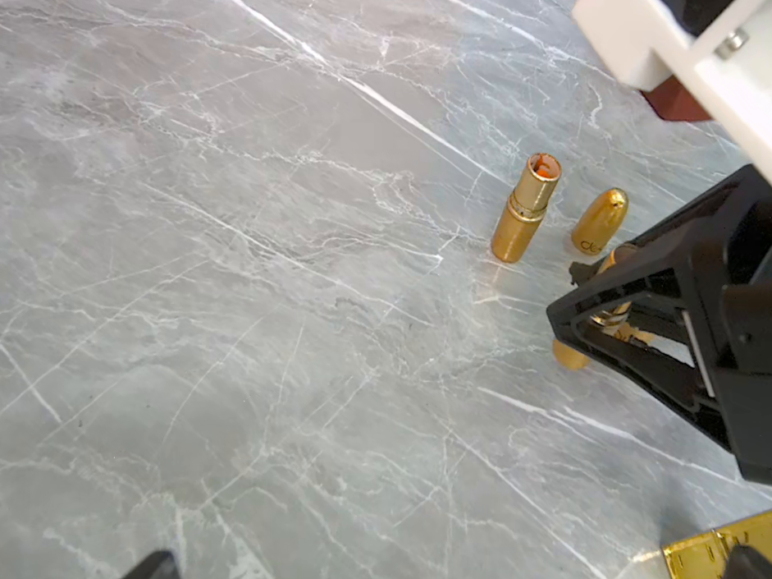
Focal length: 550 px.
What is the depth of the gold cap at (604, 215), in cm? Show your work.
Actual size: about 4.0 cm
Opposite edges: (579, 251), (623, 190)
Size in the image = sqrt((623 - 579)^2 + (251 - 190)^2) = 75 px
Distance from the camera = focal length * actual size / size in the image = 550 * 4.0 / 75 = 29.3 cm
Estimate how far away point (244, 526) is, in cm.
20.1
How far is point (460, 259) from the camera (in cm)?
28.2
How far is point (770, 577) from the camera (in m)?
0.085
